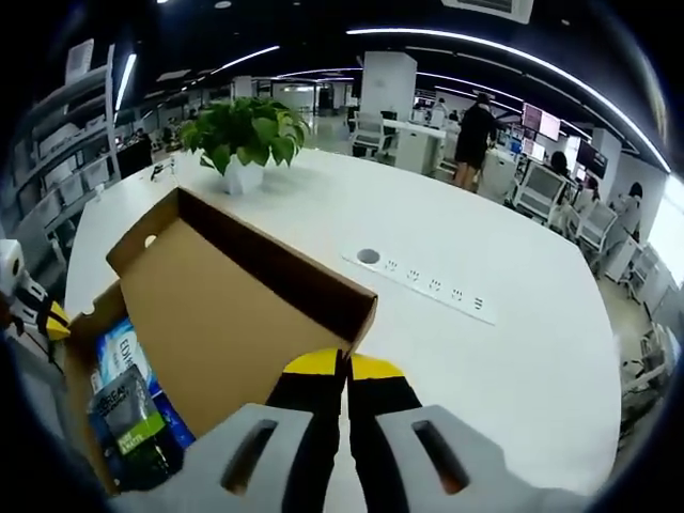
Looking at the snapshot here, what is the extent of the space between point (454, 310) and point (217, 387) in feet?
1.063

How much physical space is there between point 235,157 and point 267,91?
6548mm

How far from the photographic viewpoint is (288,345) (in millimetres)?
144

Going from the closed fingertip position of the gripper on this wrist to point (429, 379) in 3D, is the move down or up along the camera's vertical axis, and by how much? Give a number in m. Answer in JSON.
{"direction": "down", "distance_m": 0.097}

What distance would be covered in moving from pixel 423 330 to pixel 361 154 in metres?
3.356

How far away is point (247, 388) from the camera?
0.122 m

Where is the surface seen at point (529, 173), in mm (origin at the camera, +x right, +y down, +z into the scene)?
(1857, -788, 1559)

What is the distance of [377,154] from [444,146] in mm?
997

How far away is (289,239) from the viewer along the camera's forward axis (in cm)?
43.2

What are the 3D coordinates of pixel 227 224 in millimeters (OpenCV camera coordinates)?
(-110, -27, 193)

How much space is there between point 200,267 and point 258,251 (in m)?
0.074

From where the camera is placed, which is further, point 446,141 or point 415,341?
point 446,141

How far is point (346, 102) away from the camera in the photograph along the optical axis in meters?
4.931

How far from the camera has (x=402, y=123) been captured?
9.299 ft

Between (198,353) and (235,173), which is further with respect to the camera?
(235,173)

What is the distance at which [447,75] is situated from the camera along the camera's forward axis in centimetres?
405.8

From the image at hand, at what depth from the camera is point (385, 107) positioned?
4.507 m

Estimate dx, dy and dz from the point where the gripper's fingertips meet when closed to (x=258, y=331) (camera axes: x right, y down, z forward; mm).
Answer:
(-74, 3, 23)

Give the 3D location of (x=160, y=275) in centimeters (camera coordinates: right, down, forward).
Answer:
(-20.0, 2.5, 18.7)

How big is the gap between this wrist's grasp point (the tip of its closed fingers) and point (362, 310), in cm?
2.2

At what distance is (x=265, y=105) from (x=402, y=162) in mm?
2700

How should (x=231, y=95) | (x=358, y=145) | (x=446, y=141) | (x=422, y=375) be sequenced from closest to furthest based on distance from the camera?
1. (x=422, y=375)
2. (x=446, y=141)
3. (x=358, y=145)
4. (x=231, y=95)

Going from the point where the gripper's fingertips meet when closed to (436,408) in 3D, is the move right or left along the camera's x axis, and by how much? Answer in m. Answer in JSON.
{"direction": "right", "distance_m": 0.018}

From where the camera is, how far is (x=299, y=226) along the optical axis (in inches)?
18.67

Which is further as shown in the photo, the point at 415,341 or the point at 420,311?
the point at 420,311

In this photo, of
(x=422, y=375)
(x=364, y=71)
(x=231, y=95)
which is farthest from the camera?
(x=231, y=95)

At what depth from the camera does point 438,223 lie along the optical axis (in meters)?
0.519
